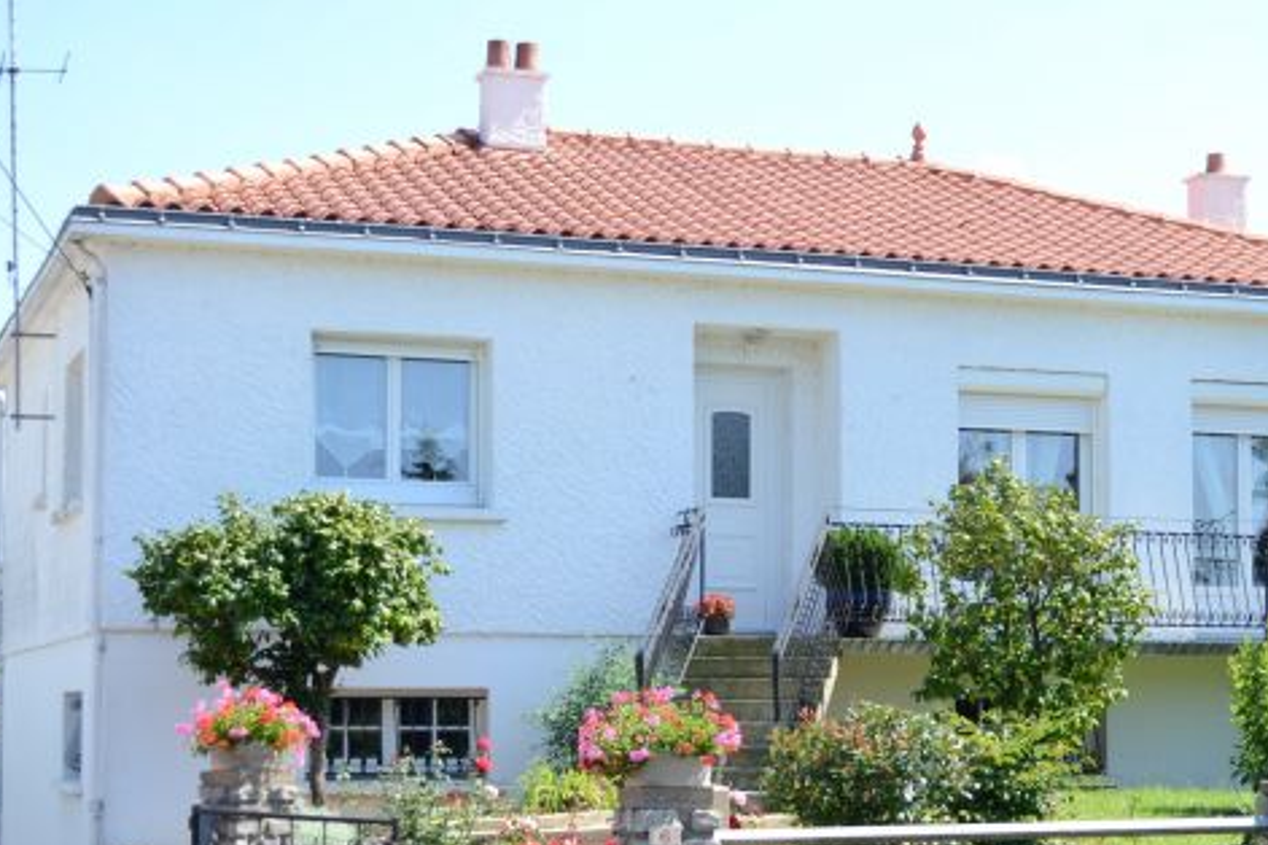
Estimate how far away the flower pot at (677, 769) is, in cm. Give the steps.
Endpoints: (635, 771), (712, 773)
Physical size ≈ 37.8 cm
Apparent size = √((712 − 635)² + (773 − 771)²) = 77 px
Focal length ≈ 2230 px
Depth = focal length × physical size / apparent size = 2230 × 37.8 / 77 = 1094.7 cm
